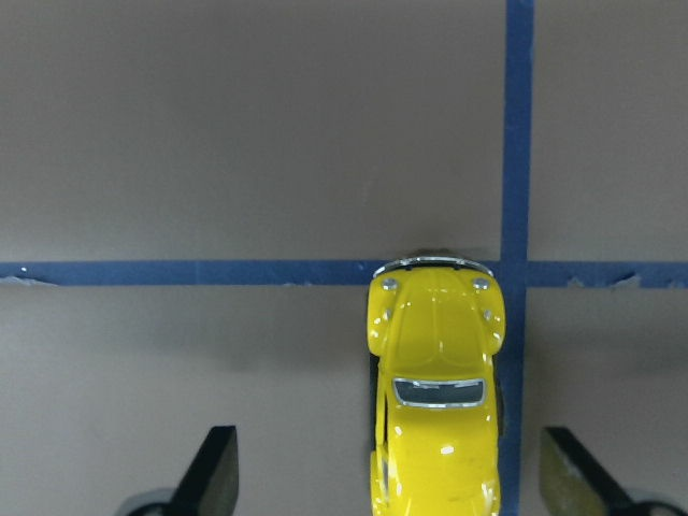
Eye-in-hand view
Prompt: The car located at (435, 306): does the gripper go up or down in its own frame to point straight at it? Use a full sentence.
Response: For pointing at the car located at (435, 306), the required vertical shift in the gripper frame is up.

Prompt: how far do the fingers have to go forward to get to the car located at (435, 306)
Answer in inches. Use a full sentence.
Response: The fingertips would draw even with the car located at (435, 306) after a forward move of 0.5 in.

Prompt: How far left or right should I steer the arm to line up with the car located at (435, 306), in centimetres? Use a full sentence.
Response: With respect to the gripper tips, the lateral displacement of the car located at (435, 306) is 1.7 cm to the right.

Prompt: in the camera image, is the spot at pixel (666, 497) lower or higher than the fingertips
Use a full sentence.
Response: In the camera image, the spot at pixel (666, 497) appears lower than the fingertips.

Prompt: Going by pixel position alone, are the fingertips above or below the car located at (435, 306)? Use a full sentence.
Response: In the image, the fingertips are below the car located at (435, 306).

